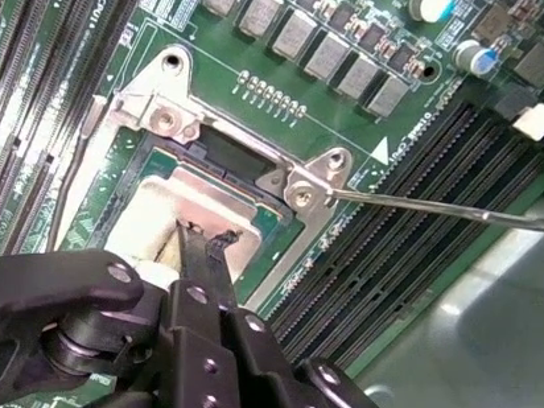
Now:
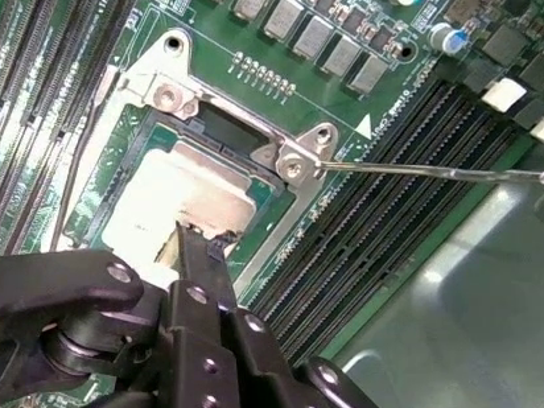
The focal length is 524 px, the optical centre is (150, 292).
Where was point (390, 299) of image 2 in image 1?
[404, 331]
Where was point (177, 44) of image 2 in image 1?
[176, 62]
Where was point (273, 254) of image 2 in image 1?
[280, 284]
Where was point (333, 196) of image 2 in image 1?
[345, 224]
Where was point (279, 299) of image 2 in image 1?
[285, 330]
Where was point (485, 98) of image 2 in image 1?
[516, 124]
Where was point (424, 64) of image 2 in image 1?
[448, 84]
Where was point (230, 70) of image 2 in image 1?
[234, 91]
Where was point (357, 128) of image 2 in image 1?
[372, 153]
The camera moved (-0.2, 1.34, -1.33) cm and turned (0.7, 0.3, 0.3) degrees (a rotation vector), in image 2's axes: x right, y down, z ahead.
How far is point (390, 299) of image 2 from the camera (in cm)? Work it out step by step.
Same point in image 1: (404, 331)
Lens distortion: small
Without the rotation = (404, 331) rotated by (-0.7, -0.3, -0.3) degrees = (401, 336)
Shift in y = 336 - 299 = 37 px
Pixels from centre = 336 - 292 = 44 px
Depth = (focal length × move down - pixels from centre × move ahead) / shift = (524 × 1.34 - 44 × (-1.33)) / 37 = (702.16 - (-58.52)) / 37 = 760.68 / 37 = 20.6 cm
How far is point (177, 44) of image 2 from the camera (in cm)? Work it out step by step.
Same point in image 1: (176, 62)
Lens distortion: small
Without the rotation = (176, 62) rotated by (-0.7, -0.3, -0.3) degrees = (172, 70)
Shift in y = 70 - 44 = 26 px
Pixels from centre = 70 - 292 = -222 px
Depth = (focal length × move down - pixels from centre × move ahead) / shift = (524 × 1.34 - (-222) × (-1.33)) / 26 = (702.16 - 295.26) / 26 = 406.9 / 26 = 15.6 cm
